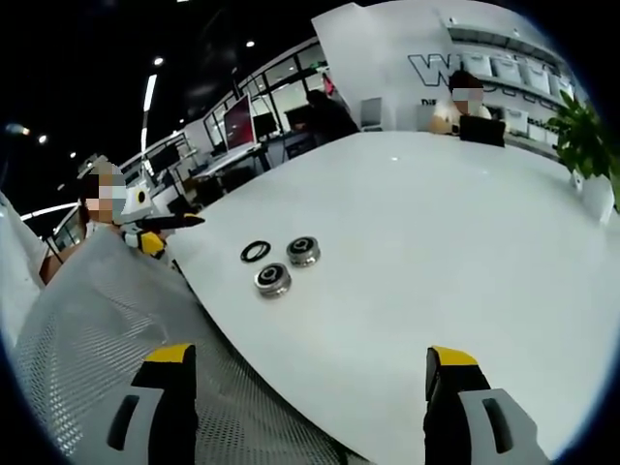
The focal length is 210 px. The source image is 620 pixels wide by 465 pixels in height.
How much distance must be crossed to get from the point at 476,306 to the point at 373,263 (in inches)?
4.73

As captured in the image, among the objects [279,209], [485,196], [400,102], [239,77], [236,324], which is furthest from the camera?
[239,77]

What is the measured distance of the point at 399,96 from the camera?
158.5 cm

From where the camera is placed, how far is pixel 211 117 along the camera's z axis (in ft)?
11.344

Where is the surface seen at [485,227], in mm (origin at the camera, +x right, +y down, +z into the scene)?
(231, -26, 200)

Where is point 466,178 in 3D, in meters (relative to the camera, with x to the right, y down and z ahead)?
(0.307, -0.136, 0.308)

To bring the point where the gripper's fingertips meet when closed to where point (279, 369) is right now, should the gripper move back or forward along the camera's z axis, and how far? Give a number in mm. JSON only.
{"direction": "forward", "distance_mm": 24}

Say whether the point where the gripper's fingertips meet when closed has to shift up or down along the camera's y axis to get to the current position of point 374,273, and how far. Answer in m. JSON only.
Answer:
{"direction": "up", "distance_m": 0.033}

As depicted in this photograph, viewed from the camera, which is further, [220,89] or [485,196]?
[220,89]

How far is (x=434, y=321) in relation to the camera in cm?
14.3

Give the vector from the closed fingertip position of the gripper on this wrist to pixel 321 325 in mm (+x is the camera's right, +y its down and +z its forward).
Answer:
(4, 9, 51)

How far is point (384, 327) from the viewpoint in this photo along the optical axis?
0.156 m

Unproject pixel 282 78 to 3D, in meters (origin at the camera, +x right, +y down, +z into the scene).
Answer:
(-0.526, -2.924, 2.659)

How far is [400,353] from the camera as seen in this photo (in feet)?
0.438

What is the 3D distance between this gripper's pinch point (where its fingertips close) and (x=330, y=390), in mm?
47

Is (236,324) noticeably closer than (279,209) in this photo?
Yes

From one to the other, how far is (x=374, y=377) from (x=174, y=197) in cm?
348.7

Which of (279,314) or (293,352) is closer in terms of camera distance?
(293,352)

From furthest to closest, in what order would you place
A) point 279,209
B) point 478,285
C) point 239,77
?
1. point 239,77
2. point 279,209
3. point 478,285

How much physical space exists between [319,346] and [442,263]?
0.496 feet

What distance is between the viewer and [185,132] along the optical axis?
3304 mm

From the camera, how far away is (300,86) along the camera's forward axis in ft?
8.769

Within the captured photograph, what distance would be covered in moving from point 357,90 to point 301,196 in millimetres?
2146

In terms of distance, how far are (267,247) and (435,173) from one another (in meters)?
0.362

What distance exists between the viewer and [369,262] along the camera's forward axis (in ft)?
0.725

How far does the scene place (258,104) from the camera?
10.198ft

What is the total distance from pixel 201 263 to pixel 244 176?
85.09 inches
